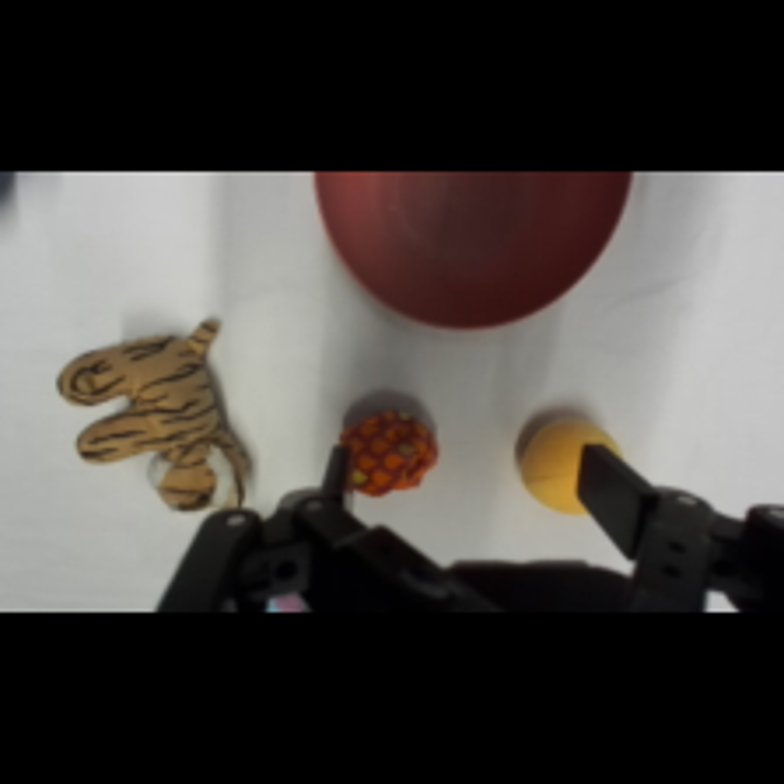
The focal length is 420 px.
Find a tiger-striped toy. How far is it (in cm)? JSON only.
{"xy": [155, 414], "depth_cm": 27.1}
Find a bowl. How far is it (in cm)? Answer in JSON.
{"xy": [474, 246], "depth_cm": 29.7}
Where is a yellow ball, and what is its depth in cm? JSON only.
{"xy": [558, 460], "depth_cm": 29.1}
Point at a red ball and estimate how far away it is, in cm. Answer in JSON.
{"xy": [386, 446], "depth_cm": 28.9}
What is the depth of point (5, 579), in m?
0.371
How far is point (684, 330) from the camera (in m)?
0.314
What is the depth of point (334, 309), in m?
0.311
